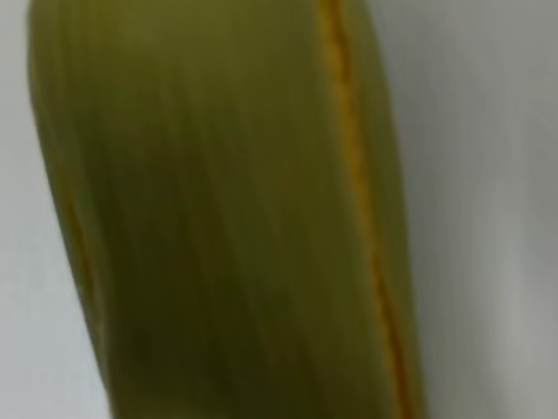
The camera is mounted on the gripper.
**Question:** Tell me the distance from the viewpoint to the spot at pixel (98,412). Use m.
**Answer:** Approximately 0.153 meters.

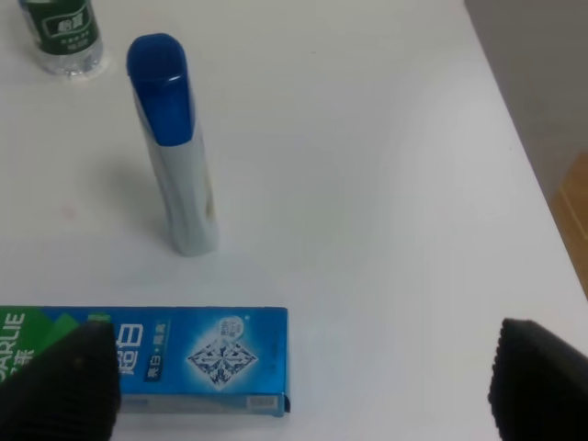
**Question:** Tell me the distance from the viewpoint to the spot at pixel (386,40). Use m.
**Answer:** Approximately 0.604 meters.

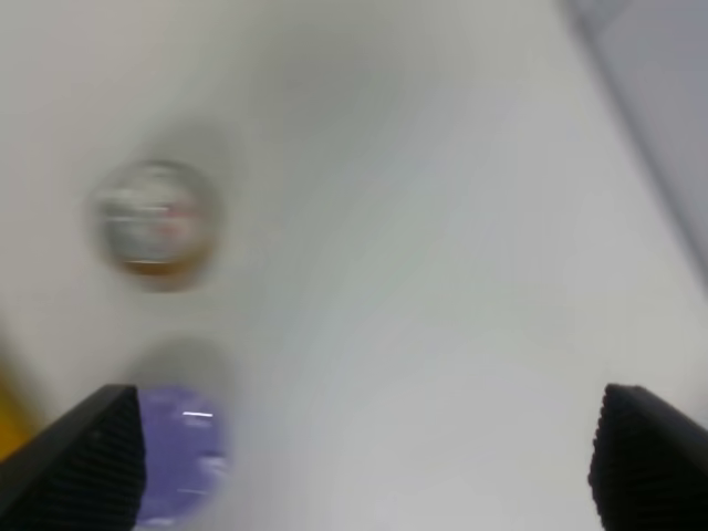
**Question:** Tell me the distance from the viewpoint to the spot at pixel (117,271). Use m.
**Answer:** Approximately 0.441 meters.

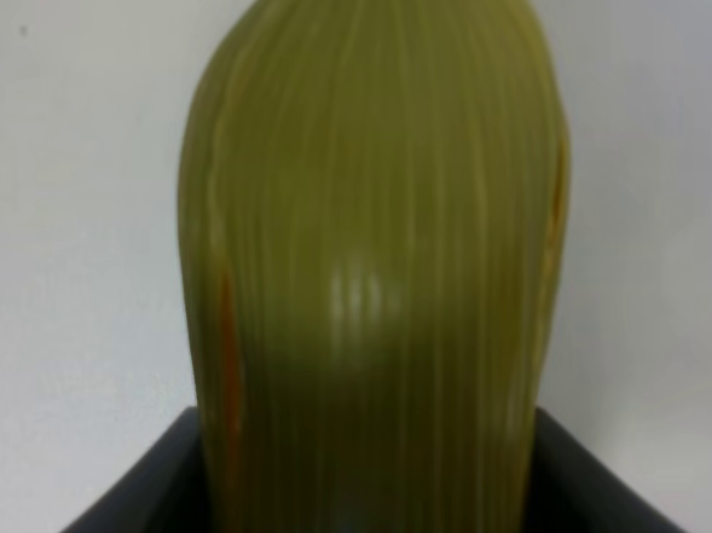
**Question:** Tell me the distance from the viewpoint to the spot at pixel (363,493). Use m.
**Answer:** Approximately 0.088 meters.

